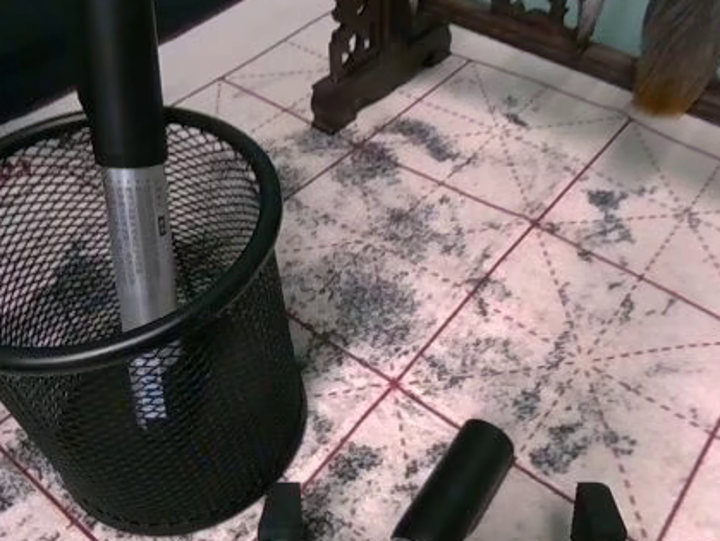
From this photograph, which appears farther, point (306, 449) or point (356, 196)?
point (356, 196)

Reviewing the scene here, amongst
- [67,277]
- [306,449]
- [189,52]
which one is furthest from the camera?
[189,52]

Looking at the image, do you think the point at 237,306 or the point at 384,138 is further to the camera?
the point at 384,138

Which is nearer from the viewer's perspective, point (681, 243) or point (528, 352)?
point (528, 352)

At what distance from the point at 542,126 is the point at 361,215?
10.9 centimetres

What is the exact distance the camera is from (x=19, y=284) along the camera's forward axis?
0.679ft

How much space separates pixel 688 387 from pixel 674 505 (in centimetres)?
4.6

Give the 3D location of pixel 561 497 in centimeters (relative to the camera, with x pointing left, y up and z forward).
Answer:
(-6.4, -7.2, 20.8)

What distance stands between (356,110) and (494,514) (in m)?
0.215

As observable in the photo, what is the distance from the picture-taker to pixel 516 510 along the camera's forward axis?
0.206 meters

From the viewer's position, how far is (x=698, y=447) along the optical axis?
0.709ft

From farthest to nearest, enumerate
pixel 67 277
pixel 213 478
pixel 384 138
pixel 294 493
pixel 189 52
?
pixel 189 52
pixel 384 138
pixel 67 277
pixel 213 478
pixel 294 493

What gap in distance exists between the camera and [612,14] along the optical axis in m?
0.349

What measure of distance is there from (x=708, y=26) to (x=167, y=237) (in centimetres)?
18.0

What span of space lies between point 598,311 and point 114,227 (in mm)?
175

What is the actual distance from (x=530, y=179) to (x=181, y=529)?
0.207m

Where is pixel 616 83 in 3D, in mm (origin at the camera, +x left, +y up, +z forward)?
(-105, 77, 272)

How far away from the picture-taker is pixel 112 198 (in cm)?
18.2

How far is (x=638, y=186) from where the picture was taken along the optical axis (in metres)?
0.303

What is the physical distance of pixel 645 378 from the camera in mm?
235

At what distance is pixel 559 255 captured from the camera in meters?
0.276

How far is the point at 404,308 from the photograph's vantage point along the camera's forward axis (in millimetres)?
262

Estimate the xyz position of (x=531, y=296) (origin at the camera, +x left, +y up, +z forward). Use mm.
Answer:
(-68, -10, 262)
